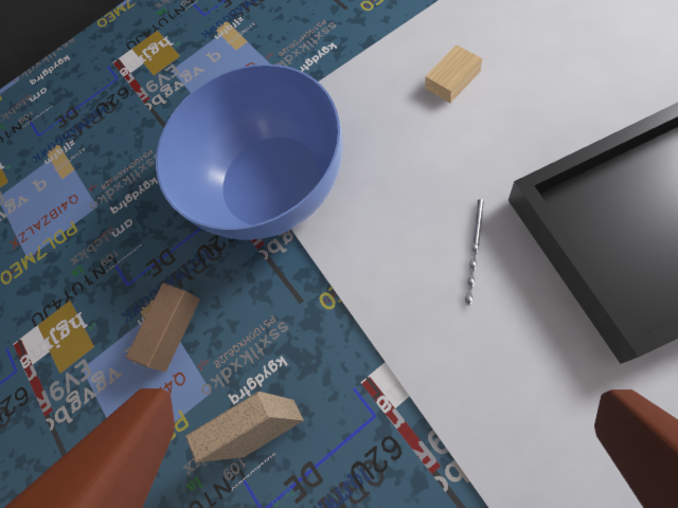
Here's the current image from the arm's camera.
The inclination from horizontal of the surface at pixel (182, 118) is 86°.
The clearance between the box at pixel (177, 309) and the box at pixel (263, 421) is 2.5 inches.
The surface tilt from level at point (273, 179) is 0°.
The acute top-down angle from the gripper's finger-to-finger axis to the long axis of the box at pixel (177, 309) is 69°.
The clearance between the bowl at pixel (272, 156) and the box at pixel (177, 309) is 1.6 inches.
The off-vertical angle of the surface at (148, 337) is 90°.
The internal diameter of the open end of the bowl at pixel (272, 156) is 4.6 inches.
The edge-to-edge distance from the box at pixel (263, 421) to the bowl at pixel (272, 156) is 3.6 inches.
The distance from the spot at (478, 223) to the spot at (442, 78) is 4.3 inches.
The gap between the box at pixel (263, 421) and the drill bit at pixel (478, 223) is 4.7 inches.
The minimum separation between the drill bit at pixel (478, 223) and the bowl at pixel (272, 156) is 3.6 inches.
